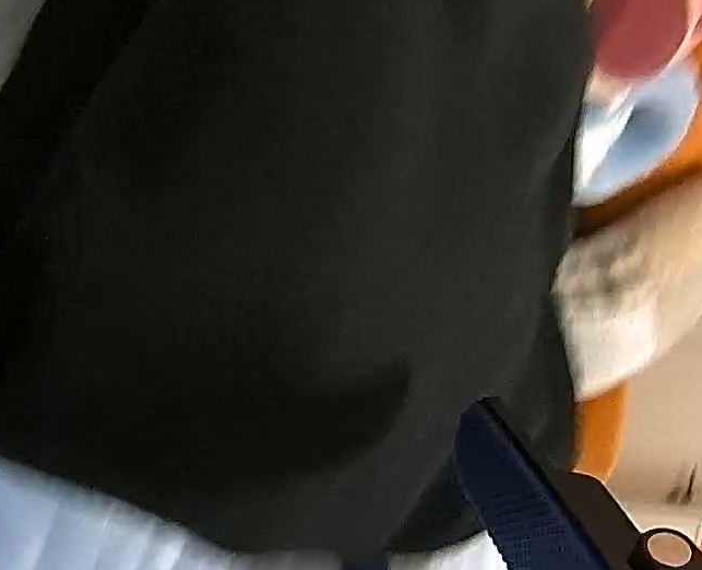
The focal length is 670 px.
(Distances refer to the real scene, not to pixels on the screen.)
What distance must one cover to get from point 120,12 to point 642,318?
3.552ft

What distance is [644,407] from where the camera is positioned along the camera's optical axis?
2664 mm

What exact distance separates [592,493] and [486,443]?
0.90 inches

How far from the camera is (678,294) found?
1050mm

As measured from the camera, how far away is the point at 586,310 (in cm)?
102.7

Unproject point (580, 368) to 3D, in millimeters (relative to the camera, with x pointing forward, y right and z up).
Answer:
(1141, 409, -149)

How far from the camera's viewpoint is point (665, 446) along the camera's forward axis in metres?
2.558

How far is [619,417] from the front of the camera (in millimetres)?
1329

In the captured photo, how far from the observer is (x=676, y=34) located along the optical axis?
535 millimetres

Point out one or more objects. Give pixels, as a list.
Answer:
- folded black garment [268,82]

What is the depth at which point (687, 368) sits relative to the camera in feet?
8.787

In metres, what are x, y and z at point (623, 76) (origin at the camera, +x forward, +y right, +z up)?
(0.587, 0.269, 0.186)

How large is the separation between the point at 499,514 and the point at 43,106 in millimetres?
98

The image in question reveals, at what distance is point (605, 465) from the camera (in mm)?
1313

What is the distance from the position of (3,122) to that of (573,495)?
0.333 feet
